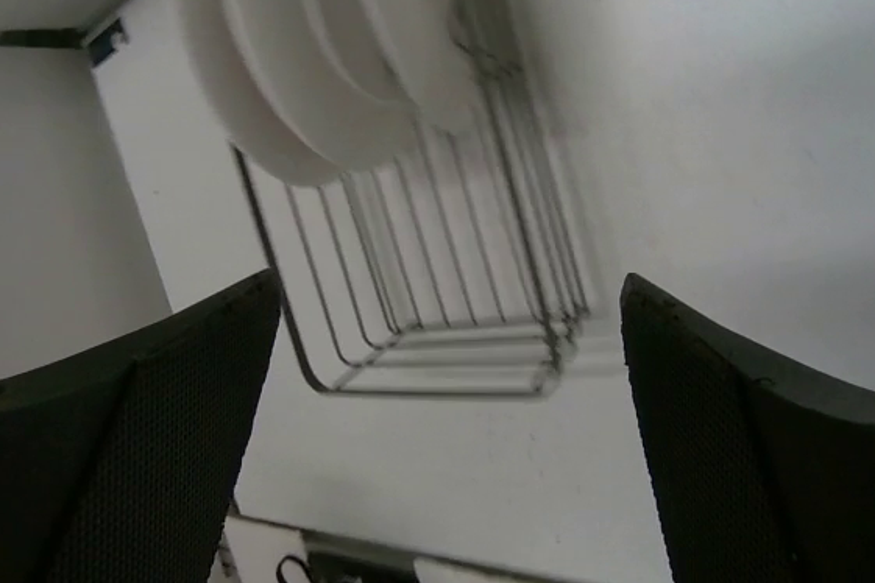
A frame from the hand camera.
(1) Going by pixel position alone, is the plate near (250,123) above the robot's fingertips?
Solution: Yep
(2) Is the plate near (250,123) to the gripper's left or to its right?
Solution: Left
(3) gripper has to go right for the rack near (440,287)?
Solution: Nope
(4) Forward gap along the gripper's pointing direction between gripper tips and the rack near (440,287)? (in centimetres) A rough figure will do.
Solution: 22 centimetres
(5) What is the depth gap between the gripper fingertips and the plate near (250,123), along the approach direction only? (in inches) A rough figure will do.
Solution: 9 inches
